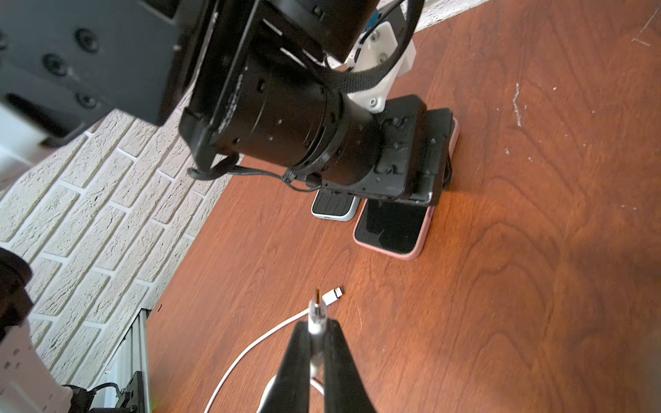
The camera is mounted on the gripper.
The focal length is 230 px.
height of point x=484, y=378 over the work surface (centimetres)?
0.0 centimetres
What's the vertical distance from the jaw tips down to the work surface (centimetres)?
12.3 centimetres
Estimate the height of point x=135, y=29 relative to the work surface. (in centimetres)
22.3 centimetres
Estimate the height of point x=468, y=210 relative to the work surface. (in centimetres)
0.0 centimetres
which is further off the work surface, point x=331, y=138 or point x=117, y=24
point x=117, y=24
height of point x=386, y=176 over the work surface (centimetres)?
8.9 centimetres
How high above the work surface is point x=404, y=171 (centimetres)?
8.9 centimetres
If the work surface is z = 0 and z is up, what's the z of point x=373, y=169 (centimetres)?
9.2 centimetres
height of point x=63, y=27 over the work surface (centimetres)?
23.6 centimetres
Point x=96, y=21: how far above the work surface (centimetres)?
23.1 centimetres
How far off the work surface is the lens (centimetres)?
20.5 centimetres
